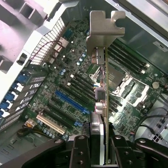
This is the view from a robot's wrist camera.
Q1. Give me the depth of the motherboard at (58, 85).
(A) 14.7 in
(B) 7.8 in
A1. (A) 14.7 in

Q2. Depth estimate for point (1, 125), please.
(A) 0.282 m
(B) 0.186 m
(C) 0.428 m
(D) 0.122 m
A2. (A) 0.282 m

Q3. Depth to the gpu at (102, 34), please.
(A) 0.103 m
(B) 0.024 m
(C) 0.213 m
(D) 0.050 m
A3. (A) 0.103 m

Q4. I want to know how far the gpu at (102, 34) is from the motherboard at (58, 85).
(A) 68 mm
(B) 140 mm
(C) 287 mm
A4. (C) 287 mm

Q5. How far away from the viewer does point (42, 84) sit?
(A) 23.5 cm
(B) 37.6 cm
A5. (B) 37.6 cm

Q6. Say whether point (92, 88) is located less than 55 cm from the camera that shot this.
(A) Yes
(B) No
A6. (A) Yes

